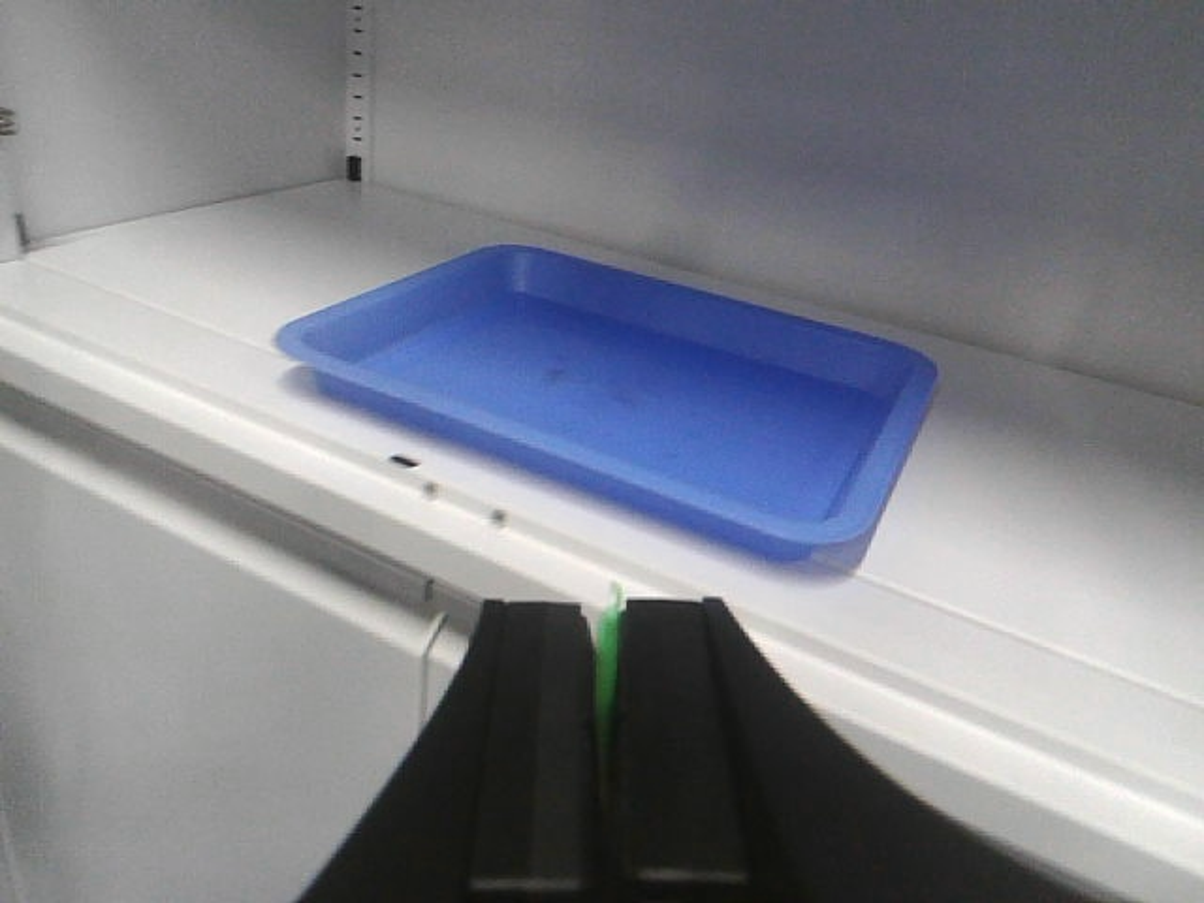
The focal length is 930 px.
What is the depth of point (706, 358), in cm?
60.9
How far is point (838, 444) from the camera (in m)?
0.520
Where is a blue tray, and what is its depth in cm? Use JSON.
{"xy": [621, 384], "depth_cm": 56.0}
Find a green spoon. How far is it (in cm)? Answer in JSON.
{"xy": [610, 661], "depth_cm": 10.3}
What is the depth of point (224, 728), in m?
0.553
